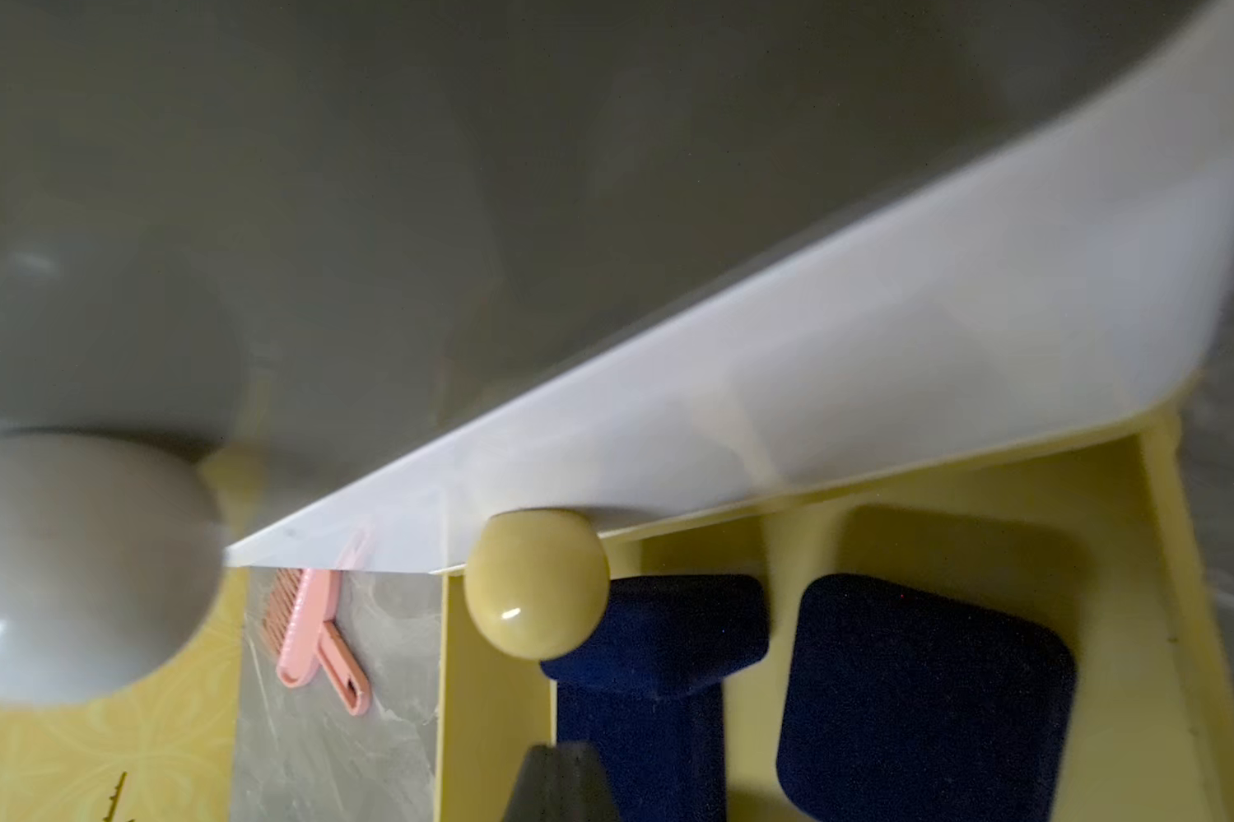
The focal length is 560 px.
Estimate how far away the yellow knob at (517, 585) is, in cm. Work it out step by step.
True size ~ 2.9 cm
Edges: (464, 585), (608, 585)
Size in pixels = 608 - 464 = 144 px
Distance from the camera = focal length * true size / size in pixels = 560 * 2.9 / 144 = 11.3 cm
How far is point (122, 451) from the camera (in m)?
0.06
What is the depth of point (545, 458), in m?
0.08
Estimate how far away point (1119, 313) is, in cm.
4.8
